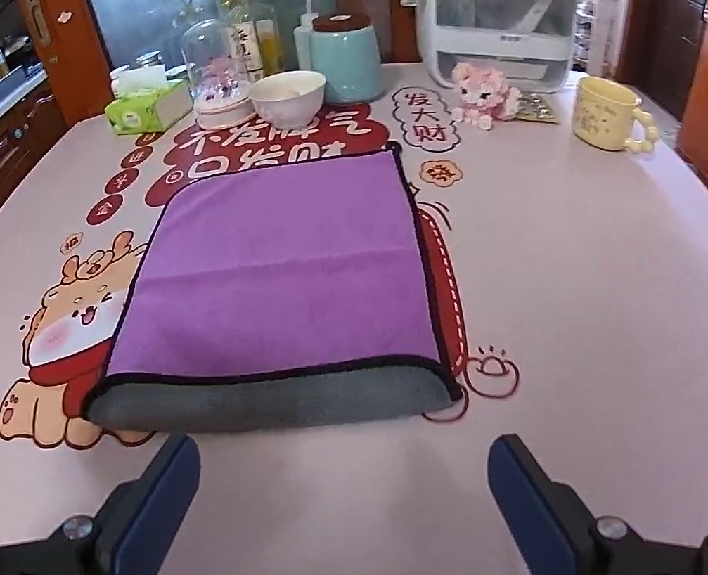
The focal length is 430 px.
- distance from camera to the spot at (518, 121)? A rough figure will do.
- roughly 57 centimetres
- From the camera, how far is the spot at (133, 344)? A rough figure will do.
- roughly 34 centimetres
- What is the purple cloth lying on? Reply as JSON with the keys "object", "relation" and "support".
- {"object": "purple cloth", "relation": "on", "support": "table"}
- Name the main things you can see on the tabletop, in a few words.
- Cloth, tissue pack, bowl, teal container, pink figure, yellow mug
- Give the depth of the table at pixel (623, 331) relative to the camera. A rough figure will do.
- roughly 32 centimetres
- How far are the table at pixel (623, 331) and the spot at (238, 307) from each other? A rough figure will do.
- roughly 34 centimetres
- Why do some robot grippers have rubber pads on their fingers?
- Rubber pads add friction, so the gripper can hold things without squeezing too hard.
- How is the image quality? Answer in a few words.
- Fairly clear but slightly soft
